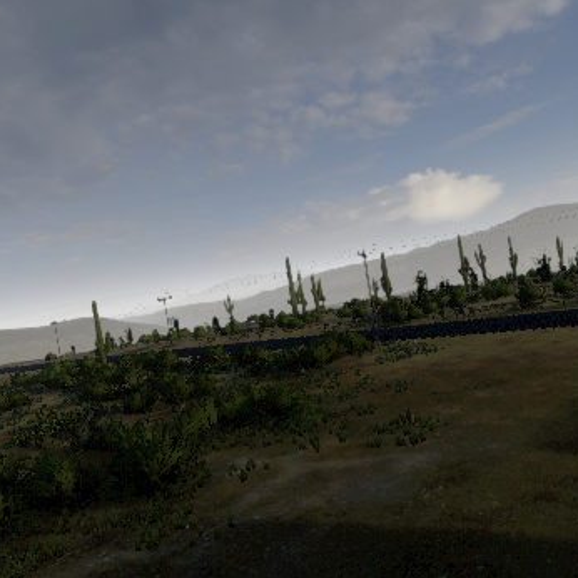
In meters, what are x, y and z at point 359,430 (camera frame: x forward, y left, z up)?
(19.99, -2.74, -5.36)

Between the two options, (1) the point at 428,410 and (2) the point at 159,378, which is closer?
(1) the point at 428,410

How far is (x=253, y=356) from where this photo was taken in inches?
1613

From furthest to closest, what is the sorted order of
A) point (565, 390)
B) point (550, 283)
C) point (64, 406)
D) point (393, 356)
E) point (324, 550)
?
point (550, 283) > point (64, 406) > point (393, 356) > point (565, 390) > point (324, 550)

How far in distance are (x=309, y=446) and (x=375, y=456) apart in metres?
3.36

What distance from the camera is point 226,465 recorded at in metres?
19.4

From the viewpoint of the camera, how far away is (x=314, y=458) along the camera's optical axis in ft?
58.6

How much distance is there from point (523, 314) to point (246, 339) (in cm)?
4070

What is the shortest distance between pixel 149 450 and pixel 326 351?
61.0ft

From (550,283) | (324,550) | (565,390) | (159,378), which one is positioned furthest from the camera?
(550,283)

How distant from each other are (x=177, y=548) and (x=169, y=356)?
4010 cm

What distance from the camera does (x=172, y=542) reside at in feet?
45.4

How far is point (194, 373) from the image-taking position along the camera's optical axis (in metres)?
44.2

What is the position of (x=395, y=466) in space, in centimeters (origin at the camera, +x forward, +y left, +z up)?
(1524, -311, -518)

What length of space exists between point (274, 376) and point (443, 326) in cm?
1614

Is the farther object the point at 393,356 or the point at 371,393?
the point at 393,356

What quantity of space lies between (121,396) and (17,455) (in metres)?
13.2

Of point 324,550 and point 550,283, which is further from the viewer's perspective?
point 550,283

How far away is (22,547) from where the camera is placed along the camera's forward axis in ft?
49.5

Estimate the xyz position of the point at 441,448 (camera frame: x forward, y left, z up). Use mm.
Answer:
(15714, -4652, -4856)

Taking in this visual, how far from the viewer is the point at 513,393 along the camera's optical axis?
65.2ft

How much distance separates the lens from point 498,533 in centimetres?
1012

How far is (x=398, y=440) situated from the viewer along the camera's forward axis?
17009mm
